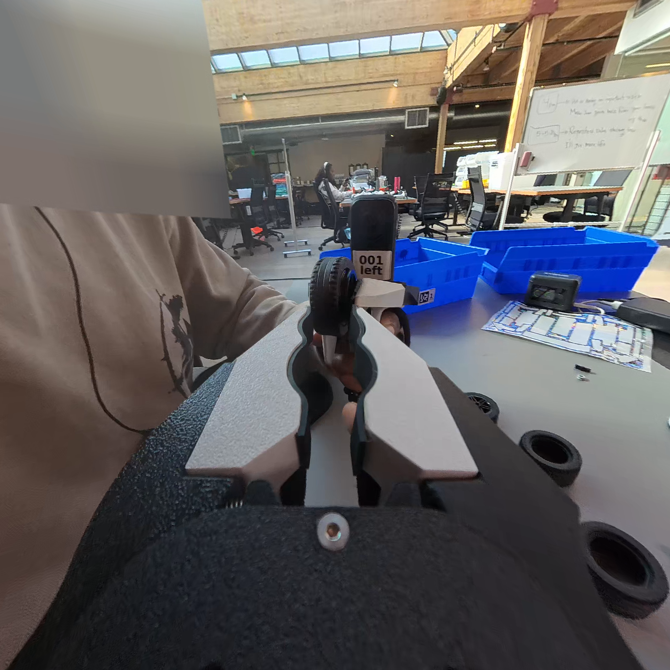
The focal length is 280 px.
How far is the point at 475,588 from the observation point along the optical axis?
43mm

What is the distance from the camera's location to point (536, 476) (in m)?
0.06

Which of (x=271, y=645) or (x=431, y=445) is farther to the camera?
(x=431, y=445)

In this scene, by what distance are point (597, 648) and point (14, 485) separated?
221 millimetres

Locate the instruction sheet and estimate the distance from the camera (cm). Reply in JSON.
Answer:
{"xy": [569, 335], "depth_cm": 44.3}

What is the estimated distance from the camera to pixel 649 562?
16.6 cm

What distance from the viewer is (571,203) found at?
2709 millimetres

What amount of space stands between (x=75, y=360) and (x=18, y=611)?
0.12m

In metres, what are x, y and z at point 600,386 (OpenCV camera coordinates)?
(0.317, 0.061, 0.337)

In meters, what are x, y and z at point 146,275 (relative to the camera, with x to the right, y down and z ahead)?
(-0.169, -0.053, 0.252)

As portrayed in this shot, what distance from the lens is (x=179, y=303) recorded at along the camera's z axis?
0.30 metres

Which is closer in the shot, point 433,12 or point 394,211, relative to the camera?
point 394,211

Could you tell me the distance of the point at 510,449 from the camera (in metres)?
0.07

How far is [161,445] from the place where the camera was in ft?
0.22

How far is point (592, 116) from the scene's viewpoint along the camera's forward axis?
86.67 inches

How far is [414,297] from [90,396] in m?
0.23

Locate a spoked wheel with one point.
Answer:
(482, 404)

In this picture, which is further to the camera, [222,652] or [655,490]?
[655,490]

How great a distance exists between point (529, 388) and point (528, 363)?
6.3 centimetres
